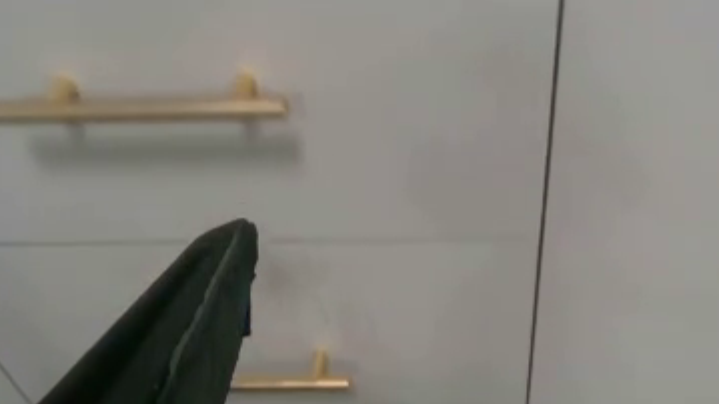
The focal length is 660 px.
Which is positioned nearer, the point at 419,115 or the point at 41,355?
the point at 419,115

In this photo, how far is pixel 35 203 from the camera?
14.86 inches

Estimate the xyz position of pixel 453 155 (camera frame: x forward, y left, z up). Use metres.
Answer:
(0.324, -0.047, 0.023)

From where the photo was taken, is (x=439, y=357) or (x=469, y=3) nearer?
(x=469, y=3)

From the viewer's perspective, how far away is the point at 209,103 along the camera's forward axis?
30.9 cm

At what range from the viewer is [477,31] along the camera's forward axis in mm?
278

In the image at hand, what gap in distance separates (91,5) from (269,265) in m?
0.164

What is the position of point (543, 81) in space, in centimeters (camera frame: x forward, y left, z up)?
(28.9, -8.3, 5.4)

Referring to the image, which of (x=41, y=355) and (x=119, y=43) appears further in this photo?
(x=41, y=355)

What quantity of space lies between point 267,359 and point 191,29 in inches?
9.65

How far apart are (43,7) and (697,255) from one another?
0.344 meters

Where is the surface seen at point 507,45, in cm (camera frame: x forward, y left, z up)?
(28.1, -6.4, 6.7)

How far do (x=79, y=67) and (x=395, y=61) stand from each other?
0.139 meters

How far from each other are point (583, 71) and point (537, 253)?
0.118 metres

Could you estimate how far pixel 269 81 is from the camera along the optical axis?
30.7cm

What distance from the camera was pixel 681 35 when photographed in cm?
26.6

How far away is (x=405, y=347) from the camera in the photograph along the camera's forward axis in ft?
1.431

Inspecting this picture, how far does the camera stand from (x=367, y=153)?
329 mm

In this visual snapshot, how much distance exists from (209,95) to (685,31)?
8.32 inches

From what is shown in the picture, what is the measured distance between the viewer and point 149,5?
29.0 cm

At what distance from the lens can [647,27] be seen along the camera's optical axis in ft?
0.873
